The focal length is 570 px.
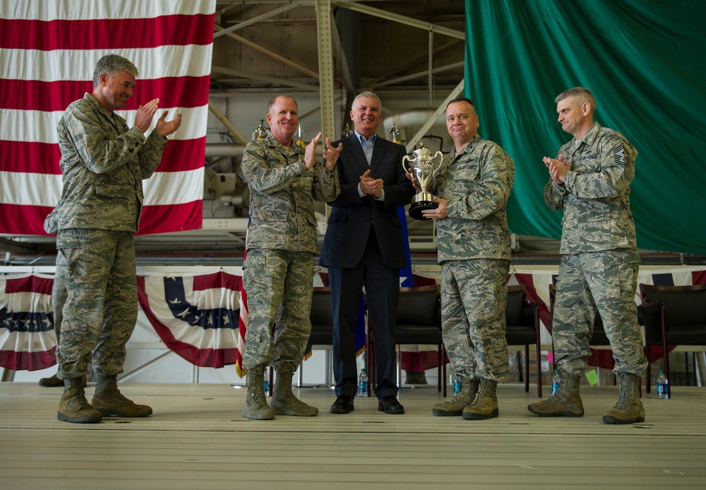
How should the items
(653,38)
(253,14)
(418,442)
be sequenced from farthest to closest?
(253,14)
(653,38)
(418,442)

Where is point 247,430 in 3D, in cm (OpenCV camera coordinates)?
(-41, 72, 222)

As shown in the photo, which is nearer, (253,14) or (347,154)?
(347,154)

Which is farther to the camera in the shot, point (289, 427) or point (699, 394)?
point (699, 394)

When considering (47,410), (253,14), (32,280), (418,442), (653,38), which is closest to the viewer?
(418,442)

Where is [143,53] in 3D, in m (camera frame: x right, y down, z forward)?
(-1.94, -1.78, 5.28)

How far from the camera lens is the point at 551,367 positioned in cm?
834

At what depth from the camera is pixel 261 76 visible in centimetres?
989

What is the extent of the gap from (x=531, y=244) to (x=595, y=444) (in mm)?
10117

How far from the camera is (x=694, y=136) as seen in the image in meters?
4.84

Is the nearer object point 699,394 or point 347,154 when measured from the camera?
point 347,154

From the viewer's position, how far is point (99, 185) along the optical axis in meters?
2.64

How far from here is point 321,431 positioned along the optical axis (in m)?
2.21

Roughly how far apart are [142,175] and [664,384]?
3656mm

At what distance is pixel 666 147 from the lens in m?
4.84

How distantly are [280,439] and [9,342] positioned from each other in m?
5.28

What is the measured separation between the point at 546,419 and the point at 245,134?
30.2ft

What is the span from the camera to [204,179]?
31.7 ft

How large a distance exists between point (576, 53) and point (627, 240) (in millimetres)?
2928

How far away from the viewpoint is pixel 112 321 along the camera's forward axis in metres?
2.70

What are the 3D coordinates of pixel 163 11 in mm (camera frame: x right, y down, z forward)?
(-1769, -2170, 5305)

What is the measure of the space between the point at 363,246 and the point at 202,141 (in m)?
2.83

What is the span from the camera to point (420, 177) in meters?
2.86
